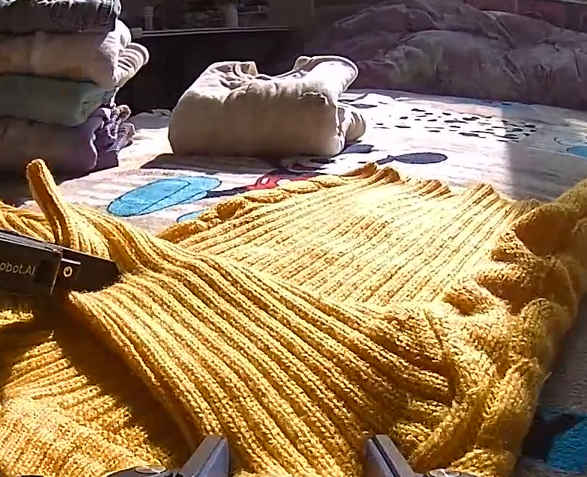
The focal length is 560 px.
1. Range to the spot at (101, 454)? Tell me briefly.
Roughly 14.7 cm from the viewpoint.
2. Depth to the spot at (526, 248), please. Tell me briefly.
That's 25.7 cm.
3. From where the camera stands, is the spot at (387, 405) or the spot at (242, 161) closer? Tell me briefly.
It's the spot at (387, 405).
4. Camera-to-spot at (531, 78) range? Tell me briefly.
The spot at (531, 78) sits about 133.2 cm away.
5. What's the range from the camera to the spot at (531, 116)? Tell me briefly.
It's about 103.0 cm away.
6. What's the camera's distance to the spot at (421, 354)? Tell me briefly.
I'd estimate 17.4 cm.
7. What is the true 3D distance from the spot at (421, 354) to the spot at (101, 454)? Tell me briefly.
Close to 10.4 cm.
